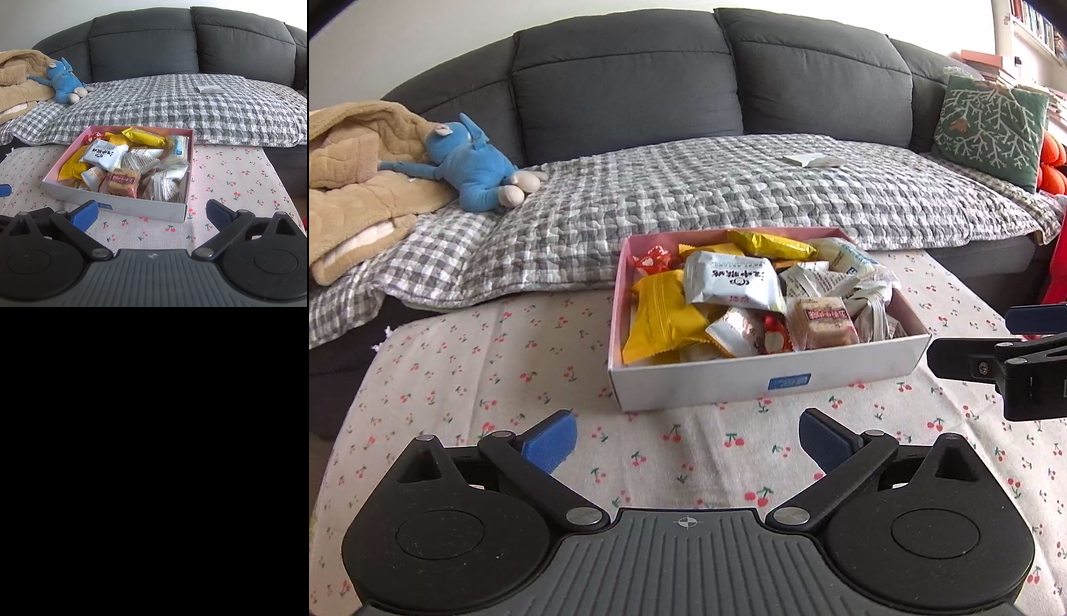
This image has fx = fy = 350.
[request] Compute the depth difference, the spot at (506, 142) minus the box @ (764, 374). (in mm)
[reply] 470
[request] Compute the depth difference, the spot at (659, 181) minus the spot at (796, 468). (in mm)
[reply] 294
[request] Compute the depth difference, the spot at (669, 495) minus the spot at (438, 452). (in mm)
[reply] 134
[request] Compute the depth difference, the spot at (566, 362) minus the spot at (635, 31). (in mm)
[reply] -364
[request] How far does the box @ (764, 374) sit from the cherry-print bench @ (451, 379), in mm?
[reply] 297
